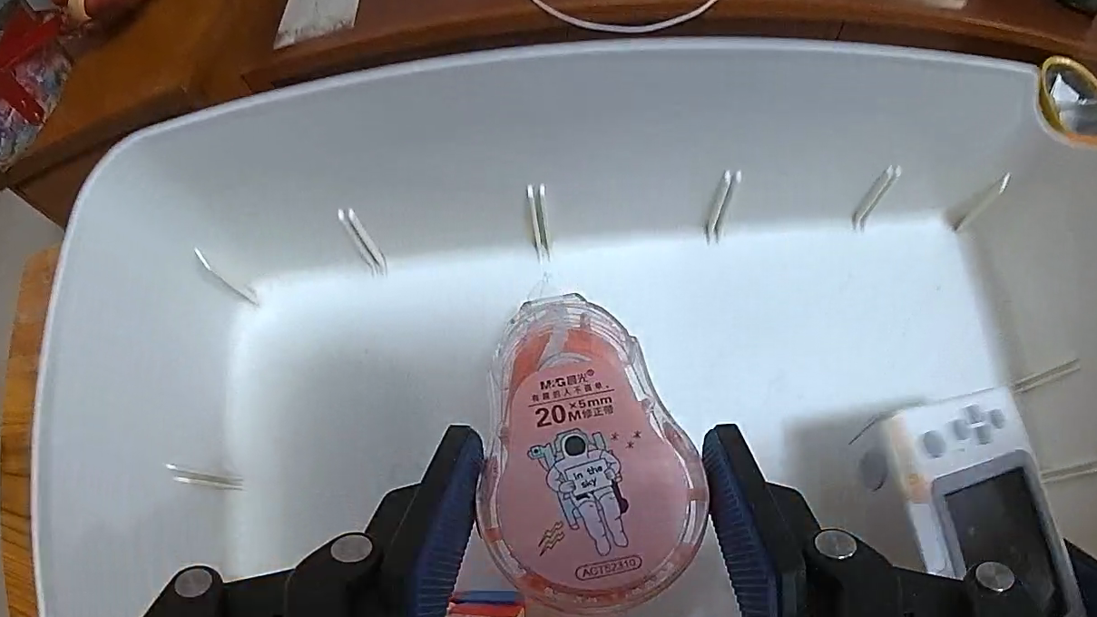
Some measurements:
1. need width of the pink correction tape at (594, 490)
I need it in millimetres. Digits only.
40
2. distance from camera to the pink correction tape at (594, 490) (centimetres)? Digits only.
9.8
